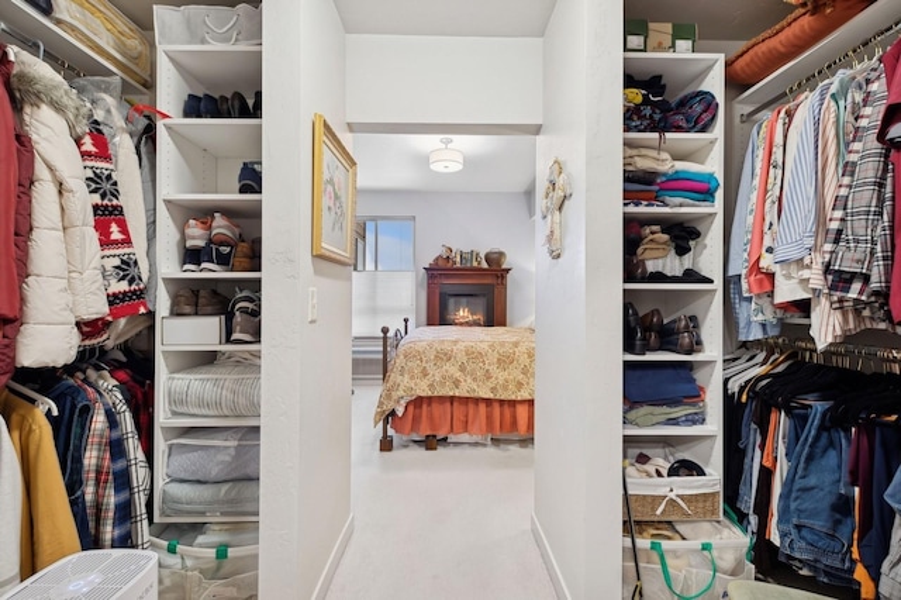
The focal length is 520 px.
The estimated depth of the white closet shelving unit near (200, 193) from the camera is 210.7 centimetres.
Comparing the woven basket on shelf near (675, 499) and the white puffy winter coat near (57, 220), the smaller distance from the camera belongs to the white puffy winter coat.
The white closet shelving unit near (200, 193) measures 38.9 centimetres across.
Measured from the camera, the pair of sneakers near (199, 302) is 198.8 centimetres away.
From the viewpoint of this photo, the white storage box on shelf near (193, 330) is 192.1 centimetres away.
